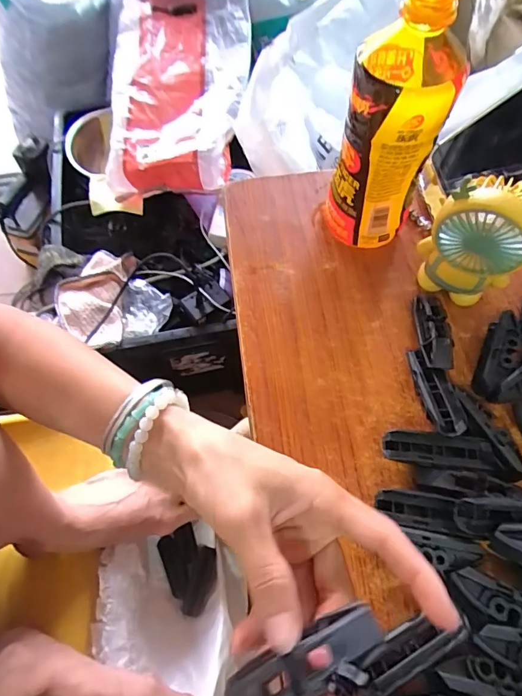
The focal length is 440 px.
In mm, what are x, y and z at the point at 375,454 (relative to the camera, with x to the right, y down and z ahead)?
(82, 76, 316)

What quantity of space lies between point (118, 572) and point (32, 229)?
0.87 meters

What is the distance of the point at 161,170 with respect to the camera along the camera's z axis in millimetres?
711

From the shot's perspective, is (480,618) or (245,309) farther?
(245,309)

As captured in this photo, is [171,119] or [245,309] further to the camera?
[171,119]

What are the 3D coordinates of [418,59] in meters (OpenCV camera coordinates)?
(0.112, -0.206, 0.308)

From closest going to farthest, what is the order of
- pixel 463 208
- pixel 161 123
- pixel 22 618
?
pixel 463 208 → pixel 22 618 → pixel 161 123

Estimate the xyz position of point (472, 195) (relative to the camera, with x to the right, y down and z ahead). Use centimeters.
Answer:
(13.8, -9.9, 28.5)

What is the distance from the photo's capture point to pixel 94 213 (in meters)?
0.79

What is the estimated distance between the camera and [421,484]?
29.7 centimetres

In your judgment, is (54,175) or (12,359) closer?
(12,359)

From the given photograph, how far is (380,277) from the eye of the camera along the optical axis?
1.255 ft

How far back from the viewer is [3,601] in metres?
0.46

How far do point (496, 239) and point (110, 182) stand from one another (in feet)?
2.16

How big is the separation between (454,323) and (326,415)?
0.449 ft

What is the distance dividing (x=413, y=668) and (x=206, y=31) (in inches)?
37.95

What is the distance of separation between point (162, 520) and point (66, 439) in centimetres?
16.5

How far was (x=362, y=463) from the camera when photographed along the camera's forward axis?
12.42 inches

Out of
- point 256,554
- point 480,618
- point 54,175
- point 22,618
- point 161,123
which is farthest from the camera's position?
point 54,175

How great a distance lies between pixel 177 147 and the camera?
733mm

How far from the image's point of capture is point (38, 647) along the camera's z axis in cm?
39.6

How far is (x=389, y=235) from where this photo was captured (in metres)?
0.38

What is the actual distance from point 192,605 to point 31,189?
1031mm
